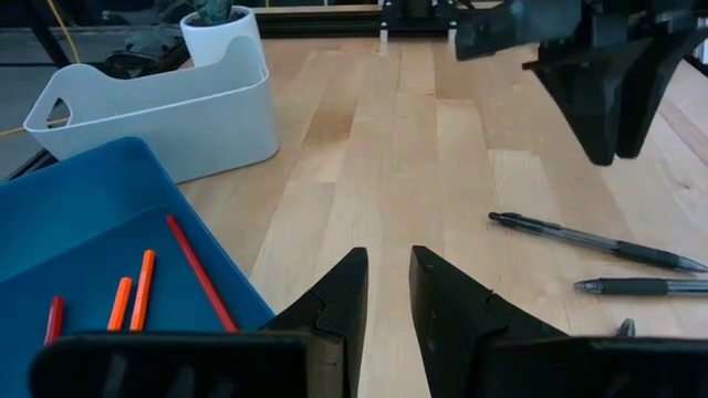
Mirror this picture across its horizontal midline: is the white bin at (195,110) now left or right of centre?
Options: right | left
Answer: left
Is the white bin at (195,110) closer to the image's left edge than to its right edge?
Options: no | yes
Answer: yes
